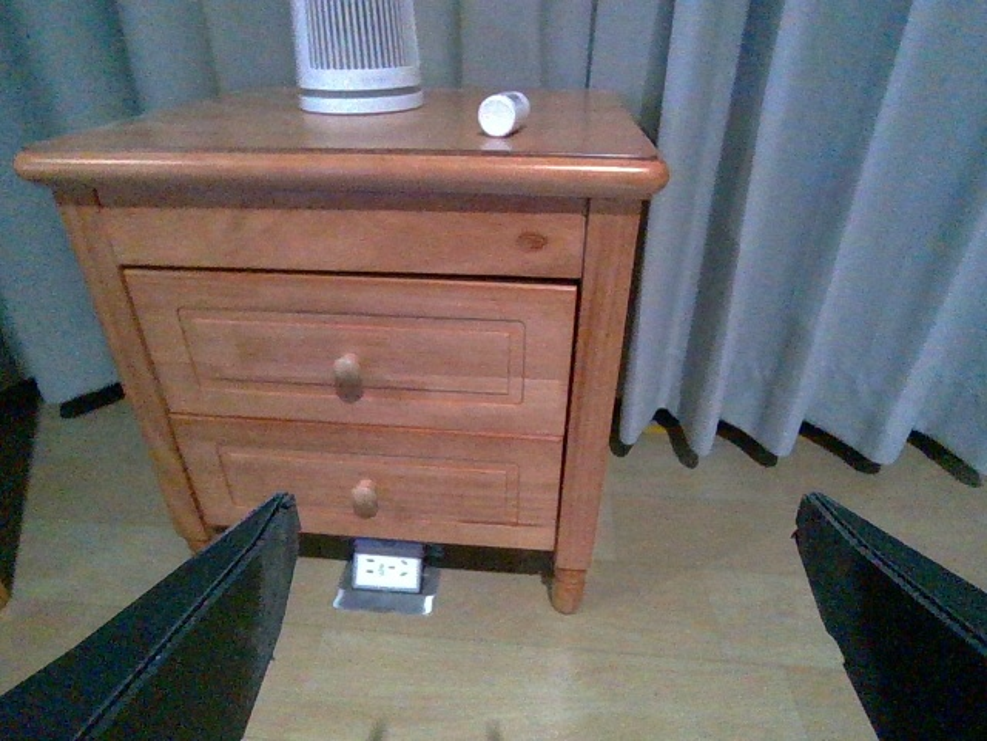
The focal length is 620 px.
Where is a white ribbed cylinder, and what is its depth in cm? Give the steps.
Position in the image: (358, 56)
Opposite edges: (295, 57), (418, 57)
Size in the image = 418 - 295 = 123 px
True size ~ 11.8 cm
Distance from the camera = focal length * true size / size in the image = 620 * 11.8 / 123 = 59.5 cm
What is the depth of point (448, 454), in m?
0.576
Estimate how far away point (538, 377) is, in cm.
52.0
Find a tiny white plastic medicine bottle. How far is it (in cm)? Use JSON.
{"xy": [501, 113], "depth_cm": 46.1}
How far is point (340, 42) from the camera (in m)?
0.560
